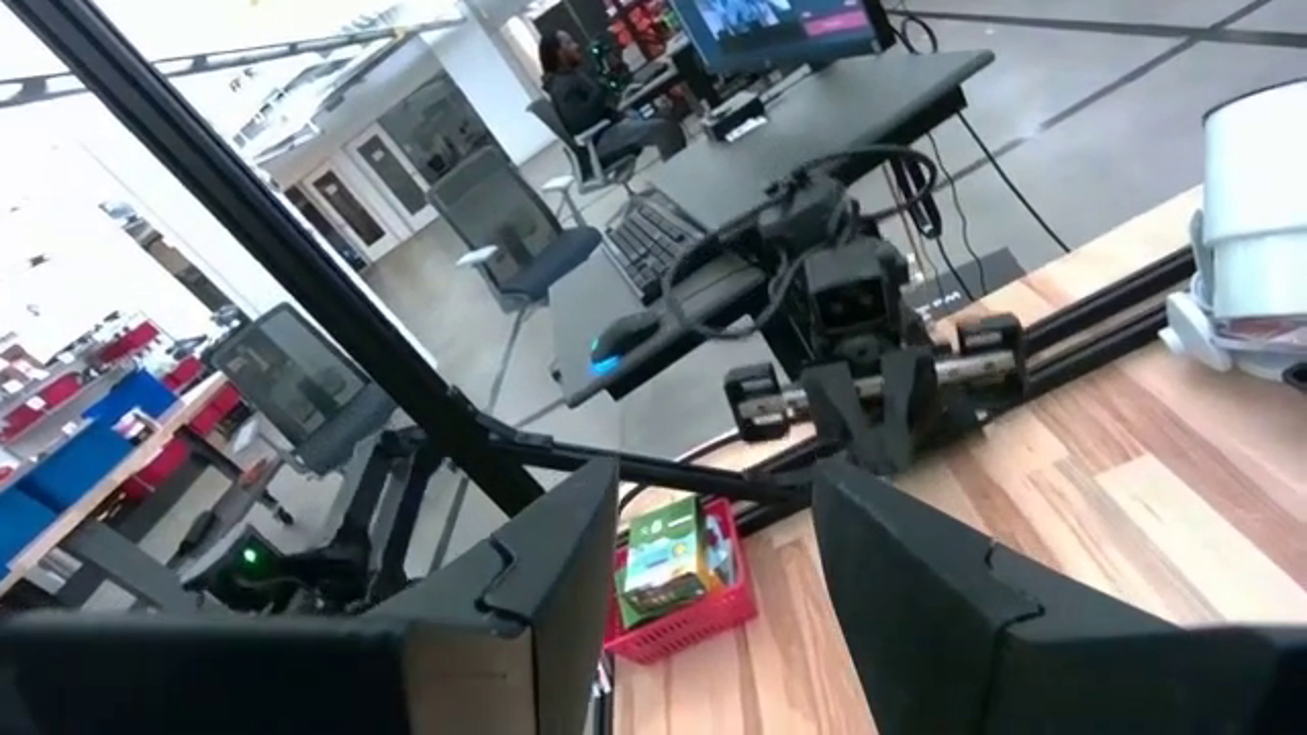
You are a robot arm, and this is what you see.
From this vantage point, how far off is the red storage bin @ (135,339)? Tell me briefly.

The red storage bin @ (135,339) is at a depth of 458.2 centimeters.

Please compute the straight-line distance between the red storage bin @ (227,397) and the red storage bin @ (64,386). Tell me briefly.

Straight-line distance, the red storage bin @ (227,397) to the red storage bin @ (64,386): 213.5 centimeters.

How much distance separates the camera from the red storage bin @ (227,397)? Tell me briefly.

Relative to the camera, the red storage bin @ (227,397) sits at a depth of 361.3 centimeters.

